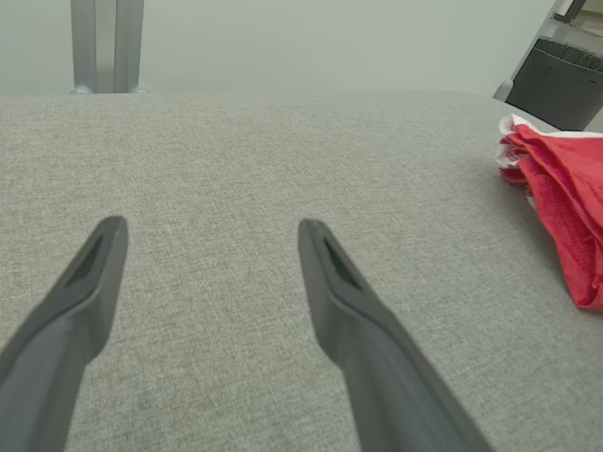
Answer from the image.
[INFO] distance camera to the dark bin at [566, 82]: 116.0 cm
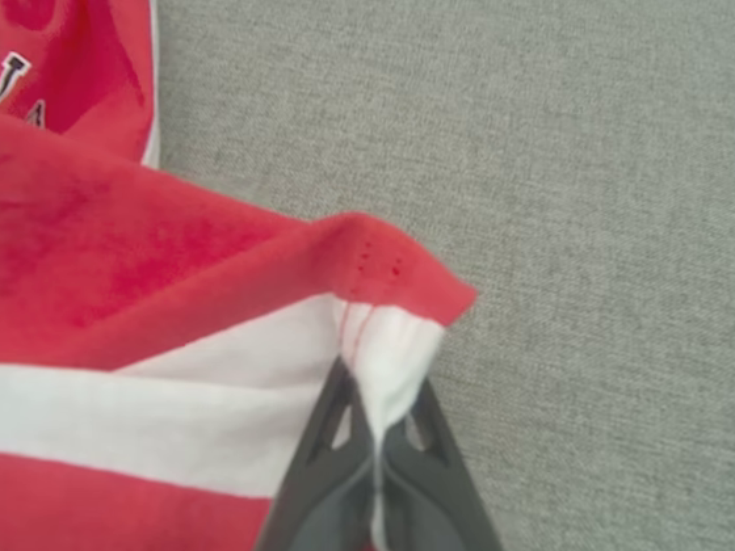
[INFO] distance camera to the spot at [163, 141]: 17.6 cm
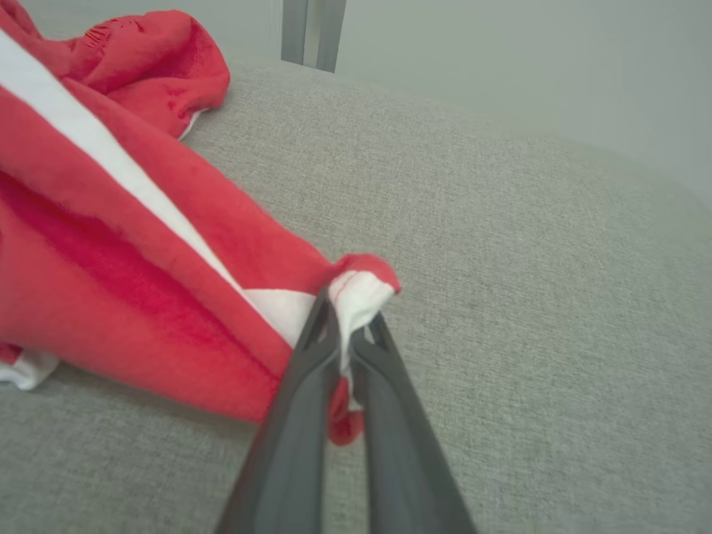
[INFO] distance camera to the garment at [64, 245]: 11.0 cm
